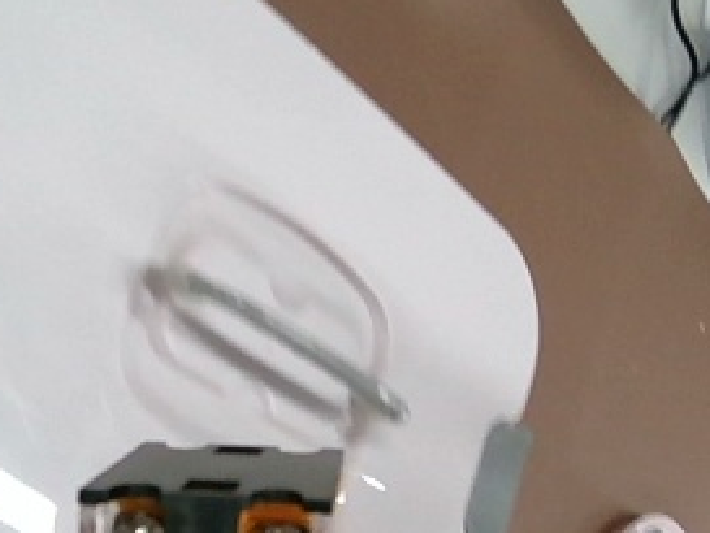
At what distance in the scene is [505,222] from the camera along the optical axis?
2.436ft

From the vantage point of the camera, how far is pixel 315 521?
0.419ft

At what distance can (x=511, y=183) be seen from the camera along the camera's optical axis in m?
0.750

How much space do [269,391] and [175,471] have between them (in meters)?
0.242

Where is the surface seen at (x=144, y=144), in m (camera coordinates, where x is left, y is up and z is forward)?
(0.072, 0.041, 0.344)

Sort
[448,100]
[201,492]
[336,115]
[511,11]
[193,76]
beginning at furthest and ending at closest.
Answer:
[511,11] → [448,100] → [336,115] → [193,76] → [201,492]

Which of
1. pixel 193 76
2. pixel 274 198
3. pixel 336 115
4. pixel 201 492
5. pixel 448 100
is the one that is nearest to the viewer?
pixel 201 492

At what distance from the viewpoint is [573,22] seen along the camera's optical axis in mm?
822

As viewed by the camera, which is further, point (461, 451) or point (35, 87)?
point (461, 451)

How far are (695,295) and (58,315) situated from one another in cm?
75.2

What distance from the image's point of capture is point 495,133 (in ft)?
2.428

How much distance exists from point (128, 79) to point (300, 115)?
0.079 meters

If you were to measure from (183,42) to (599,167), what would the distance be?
54.3 centimetres

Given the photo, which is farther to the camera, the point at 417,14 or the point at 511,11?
the point at 511,11

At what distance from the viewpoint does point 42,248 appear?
313 millimetres

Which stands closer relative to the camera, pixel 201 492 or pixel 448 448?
pixel 201 492

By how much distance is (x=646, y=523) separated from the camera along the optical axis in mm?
827

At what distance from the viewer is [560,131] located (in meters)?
0.799

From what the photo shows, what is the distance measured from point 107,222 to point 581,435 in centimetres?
55.6

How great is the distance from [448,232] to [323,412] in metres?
0.110

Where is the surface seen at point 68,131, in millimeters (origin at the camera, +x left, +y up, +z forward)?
(92, 43, 323)

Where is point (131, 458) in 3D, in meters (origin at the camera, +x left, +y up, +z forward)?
(0.033, -0.028, 0.144)

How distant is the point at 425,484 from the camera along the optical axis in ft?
1.423
